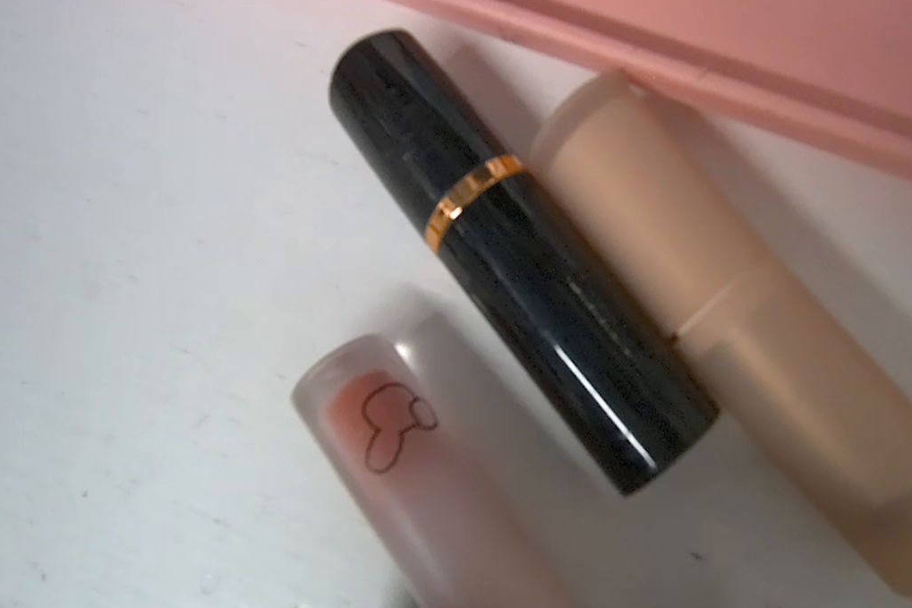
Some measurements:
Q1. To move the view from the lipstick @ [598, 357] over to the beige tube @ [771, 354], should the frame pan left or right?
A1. right

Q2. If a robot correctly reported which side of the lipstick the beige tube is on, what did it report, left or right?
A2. right

